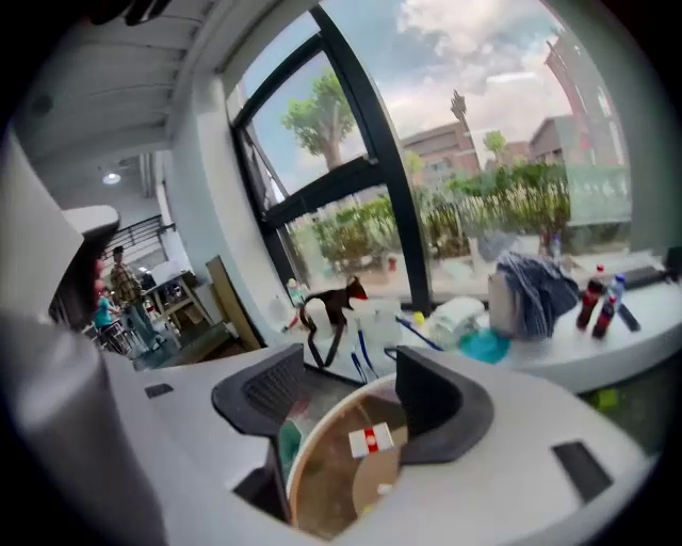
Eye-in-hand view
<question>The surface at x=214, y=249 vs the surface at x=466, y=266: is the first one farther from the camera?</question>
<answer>yes</answer>
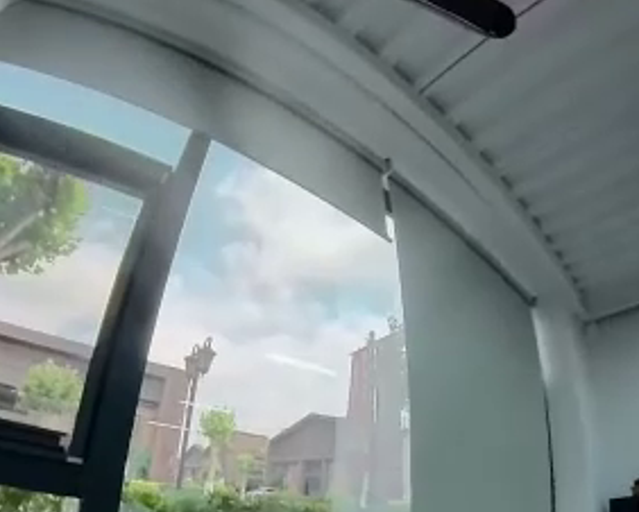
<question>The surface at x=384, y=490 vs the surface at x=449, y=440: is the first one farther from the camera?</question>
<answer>no</answer>
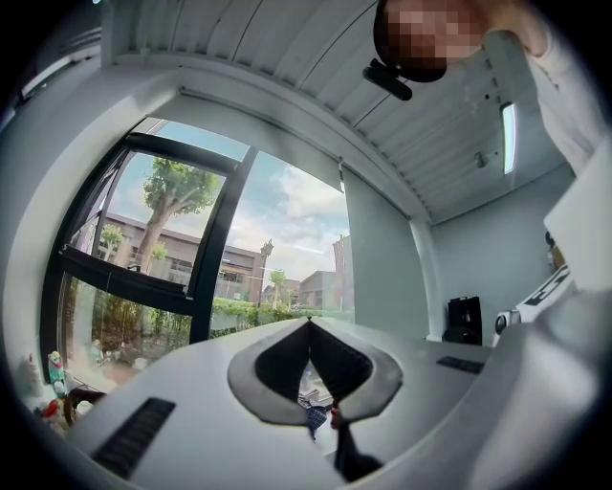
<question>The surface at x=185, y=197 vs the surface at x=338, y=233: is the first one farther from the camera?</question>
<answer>no</answer>
